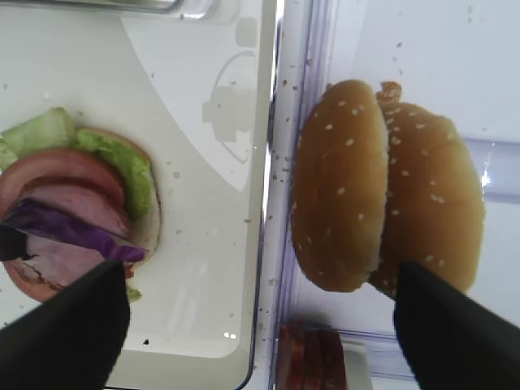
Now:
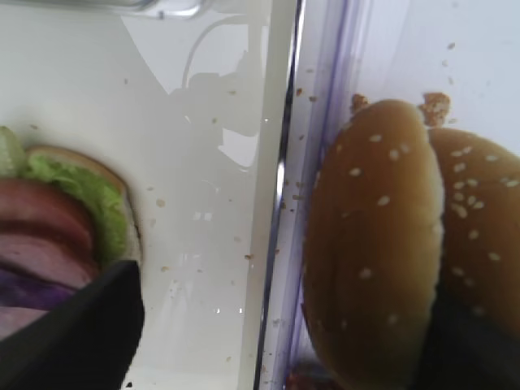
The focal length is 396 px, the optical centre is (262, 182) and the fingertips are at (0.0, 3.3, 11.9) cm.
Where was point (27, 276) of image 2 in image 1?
[76, 219]
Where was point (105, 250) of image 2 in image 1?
[133, 209]
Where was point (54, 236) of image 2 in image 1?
[97, 189]
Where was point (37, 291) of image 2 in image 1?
[83, 231]
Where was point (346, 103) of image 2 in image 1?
[321, 90]
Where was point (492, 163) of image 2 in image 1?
[412, 116]
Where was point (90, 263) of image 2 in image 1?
[123, 213]
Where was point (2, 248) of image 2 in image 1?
[58, 196]
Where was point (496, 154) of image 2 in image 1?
[416, 112]
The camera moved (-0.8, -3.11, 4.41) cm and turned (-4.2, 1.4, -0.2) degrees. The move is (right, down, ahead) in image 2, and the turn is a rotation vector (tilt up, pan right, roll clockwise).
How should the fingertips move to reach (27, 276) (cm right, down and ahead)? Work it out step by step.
In image 1: (76, 219)
Lens distortion: small
With the camera's turn undone = (76, 219) rotated by (4.2, -1.4, 0.2) degrees = (65, 189)
Parallax in y = 189 - 276 = -87 px
Pixels from centre = 189 - 182 = 7 px
Depth = (focal length × move down - pixels from centre × move ahead) / parallax = (396 × (-3.11) - 7 × 4.41) / (-87) = (-1231.56 - 30.87) / (-87) = -1262.43 / (-87) = 14.5 cm
Right of the camera = (x - centre x) × depth / focal length = (27 - 262) × 14.5 / 396 = -8.6 cm
Down from the camera = (y - centre y) × depth / focal length = (276 - 182) × 14.5 / 396 = 3.4 cm
From the fingertips = (right, down, depth) - fingertips = (-8.6, 3.4, 14.5) - (0.0, 3.3, 11.9) = (-8.6, 0.1, 2.6) cm
Between the fingers? no
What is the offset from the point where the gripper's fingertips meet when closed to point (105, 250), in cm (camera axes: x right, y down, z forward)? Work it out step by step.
In image 1: (133, 209)
Lens distortion: small
With the camera's turn undone = (133, 209) rotated by (4.2, -1.4, 0.2) degrees = (122, 180)
Parallax in y = 180 - 250 = -70 px
Pixels from centre = 180 - 182 = -2 px
Depth = (focal length × move down - pixels from centre × move ahead) / parallax = (396 × (-3.11) - (-2) × 4.41) / (-70) = (-1231.56 - (-8.82)) / (-70) = -1222.74 / (-70) = 17.5 cm
Right of the camera = (x - centre x) × depth / focal length = (105 - 262) × 17.5 / 396 = -6.9 cm
Down from the camera = (y - centre y) × depth / focal length = (250 - 182) × 17.5 / 396 = 3.0 cm
From the fingertips = (right, down, depth) - fingertips = (-6.9, 3.0, 17.5) - (0.0, 3.3, 11.9) = (-6.9, -0.3, 5.6) cm
Between the fingers? no
